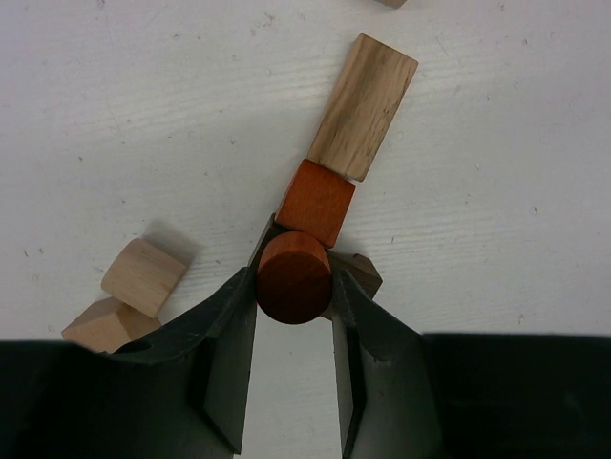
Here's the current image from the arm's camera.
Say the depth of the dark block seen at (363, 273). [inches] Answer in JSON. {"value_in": 6.9}
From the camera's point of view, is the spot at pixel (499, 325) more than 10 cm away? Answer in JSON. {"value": true}
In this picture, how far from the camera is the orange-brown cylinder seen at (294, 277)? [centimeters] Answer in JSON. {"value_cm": 13.9}
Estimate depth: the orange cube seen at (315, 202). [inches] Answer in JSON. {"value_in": 6.9}
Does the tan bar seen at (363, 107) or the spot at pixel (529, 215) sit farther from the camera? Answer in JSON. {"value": "spot at pixel (529, 215)"}
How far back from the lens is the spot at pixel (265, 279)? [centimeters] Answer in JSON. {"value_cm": 13.9}
